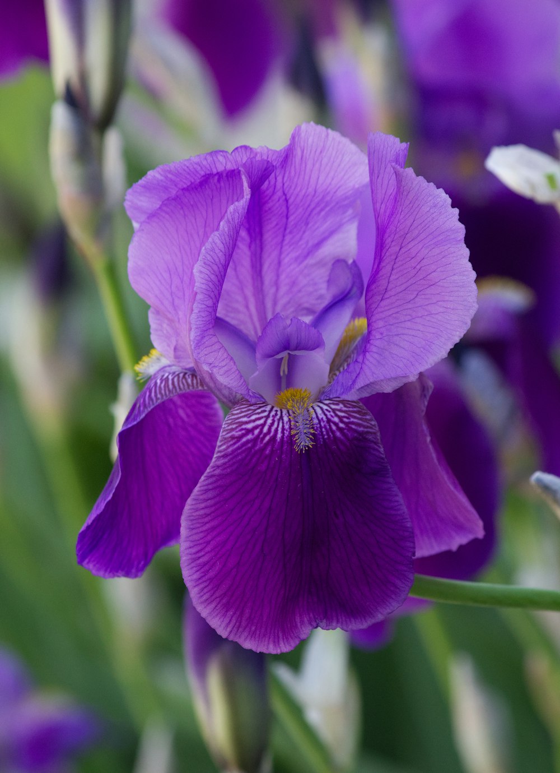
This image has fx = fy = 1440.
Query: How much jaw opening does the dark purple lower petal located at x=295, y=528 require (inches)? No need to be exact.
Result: 2 in
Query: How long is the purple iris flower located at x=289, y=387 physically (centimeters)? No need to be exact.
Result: 11 cm
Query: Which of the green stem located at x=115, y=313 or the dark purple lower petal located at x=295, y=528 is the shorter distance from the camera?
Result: The dark purple lower petal
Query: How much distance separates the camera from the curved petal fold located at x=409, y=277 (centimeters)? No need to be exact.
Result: 29 cm
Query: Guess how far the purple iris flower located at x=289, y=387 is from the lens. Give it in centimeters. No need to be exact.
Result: 32 cm
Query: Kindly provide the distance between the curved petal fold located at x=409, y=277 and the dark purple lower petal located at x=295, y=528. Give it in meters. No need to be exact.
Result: 0.06 m
